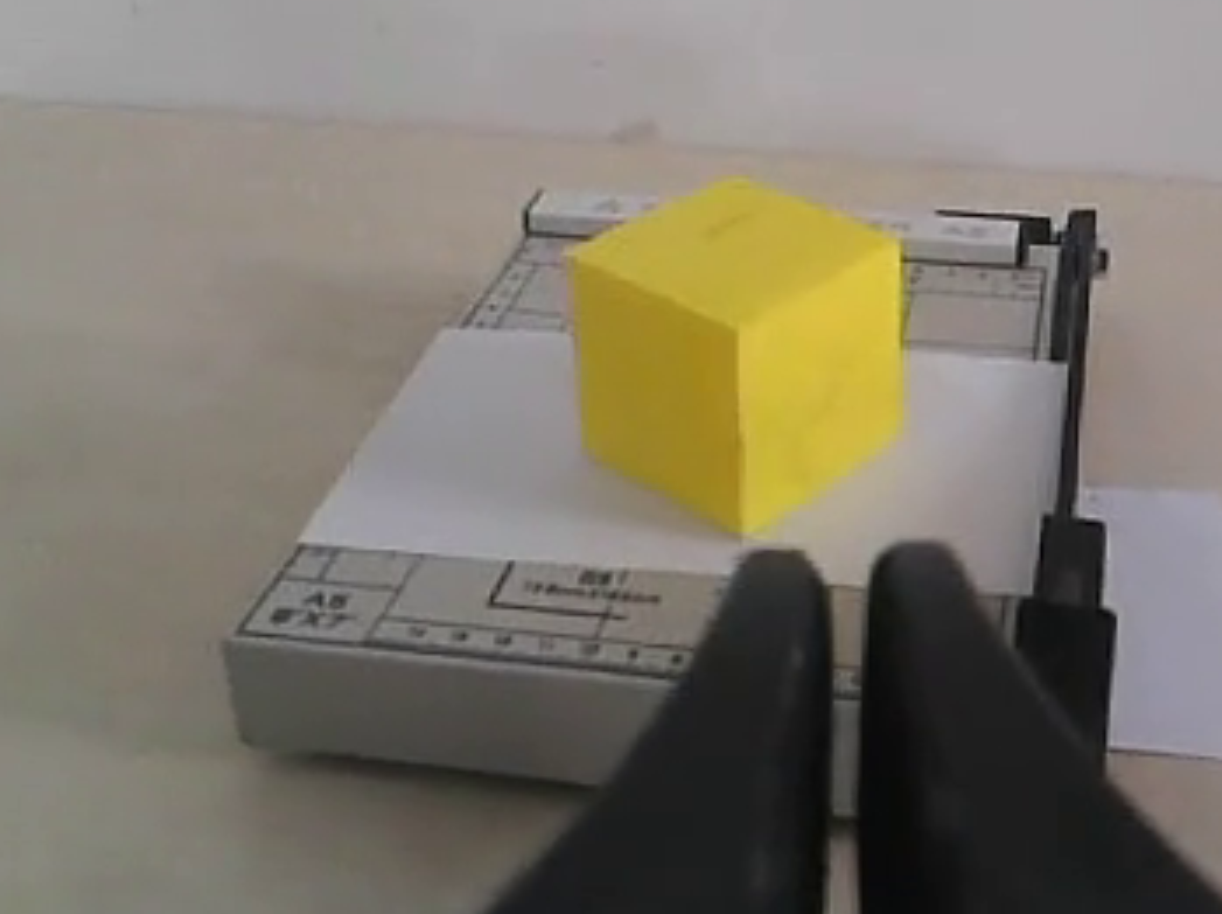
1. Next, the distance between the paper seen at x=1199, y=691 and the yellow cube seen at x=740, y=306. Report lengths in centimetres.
Best guess: 14.8 centimetres.
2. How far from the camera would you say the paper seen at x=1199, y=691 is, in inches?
16.7 inches.
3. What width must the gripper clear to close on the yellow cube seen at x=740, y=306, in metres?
roughly 0.083 metres
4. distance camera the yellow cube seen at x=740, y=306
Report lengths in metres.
It's 0.401 metres away.
